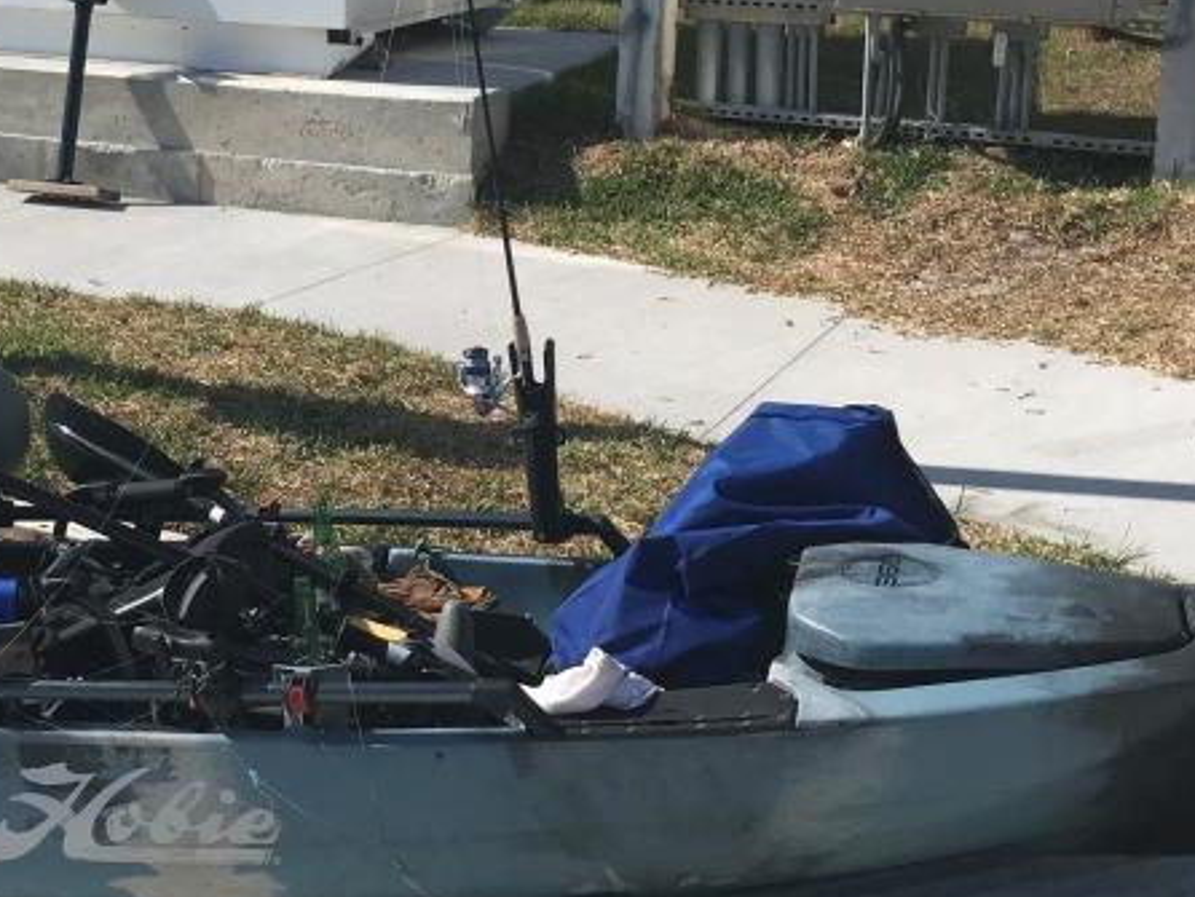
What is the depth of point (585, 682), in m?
3.674
